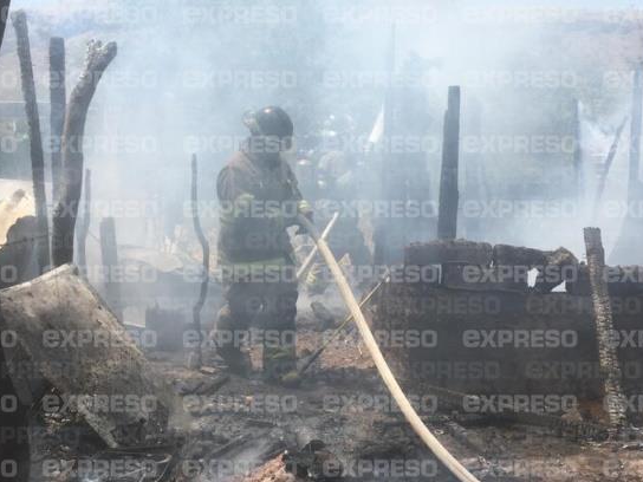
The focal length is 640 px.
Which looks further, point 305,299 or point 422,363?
point 305,299

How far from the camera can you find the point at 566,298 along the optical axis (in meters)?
5.83

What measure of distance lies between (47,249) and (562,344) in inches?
209

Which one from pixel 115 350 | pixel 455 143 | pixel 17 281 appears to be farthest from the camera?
pixel 455 143

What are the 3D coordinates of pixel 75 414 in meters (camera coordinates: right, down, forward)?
(-1.95, 1.37, 5.01)

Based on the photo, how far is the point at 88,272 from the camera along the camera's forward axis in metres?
9.28

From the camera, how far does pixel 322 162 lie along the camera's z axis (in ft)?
46.0

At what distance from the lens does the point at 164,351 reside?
7869 mm

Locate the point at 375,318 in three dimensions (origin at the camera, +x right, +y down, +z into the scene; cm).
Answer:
(54, 78, 642)

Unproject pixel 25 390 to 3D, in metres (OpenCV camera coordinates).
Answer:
(-2.28, 1.15, 4.87)

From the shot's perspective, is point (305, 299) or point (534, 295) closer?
point (534, 295)

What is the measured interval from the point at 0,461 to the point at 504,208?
518 inches

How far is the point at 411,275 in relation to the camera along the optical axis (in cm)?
595

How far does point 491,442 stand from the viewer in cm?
503

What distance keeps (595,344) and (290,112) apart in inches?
560

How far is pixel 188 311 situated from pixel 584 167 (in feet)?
48.1

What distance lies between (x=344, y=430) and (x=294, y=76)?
14.9 meters

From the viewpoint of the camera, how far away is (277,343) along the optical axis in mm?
6665

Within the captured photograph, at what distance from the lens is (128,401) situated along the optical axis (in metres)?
4.89

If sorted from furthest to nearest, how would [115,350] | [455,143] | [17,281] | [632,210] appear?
1. [632,210]
2. [455,143]
3. [17,281]
4. [115,350]

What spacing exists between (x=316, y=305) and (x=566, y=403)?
413 cm

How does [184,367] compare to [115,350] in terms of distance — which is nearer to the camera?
[115,350]

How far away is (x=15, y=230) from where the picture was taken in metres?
6.46
